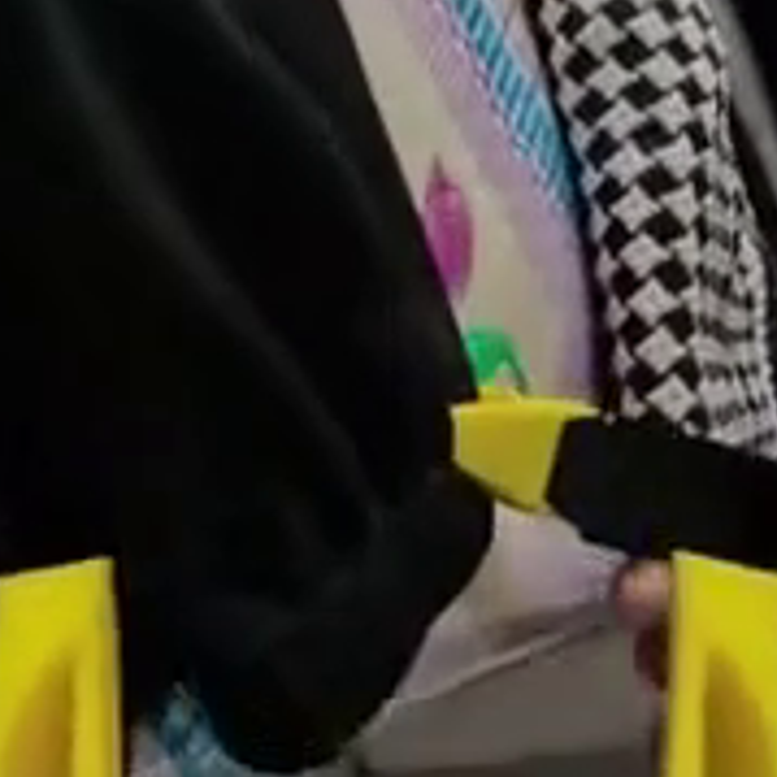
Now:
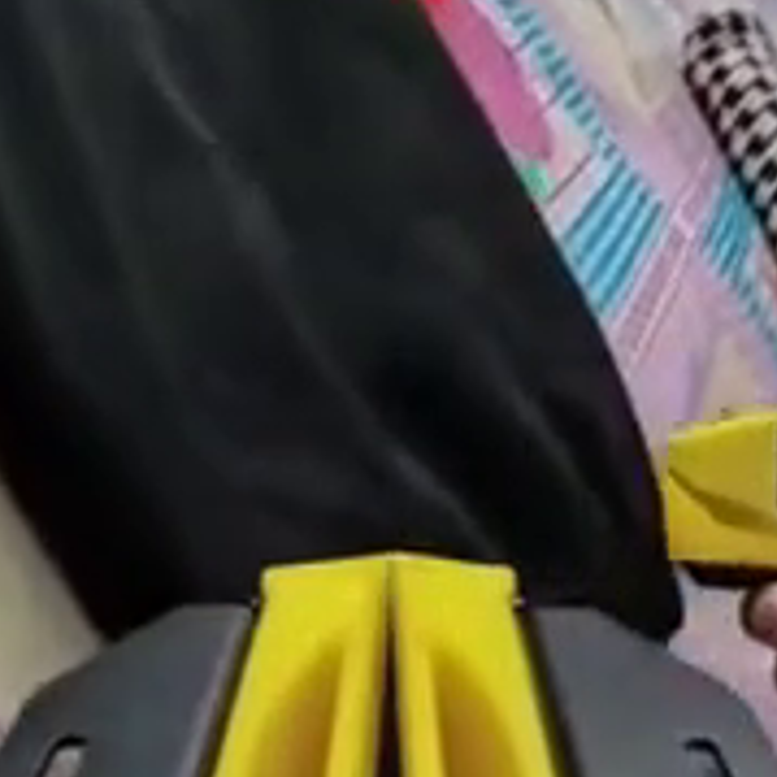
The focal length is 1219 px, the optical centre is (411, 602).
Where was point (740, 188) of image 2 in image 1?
out of view
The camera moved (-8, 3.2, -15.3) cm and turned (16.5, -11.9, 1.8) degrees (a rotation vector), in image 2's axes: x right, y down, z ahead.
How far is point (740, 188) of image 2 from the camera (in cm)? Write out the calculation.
Match in image 1: out of view, so can't triangulate
Estimated depth: about 64.9 cm
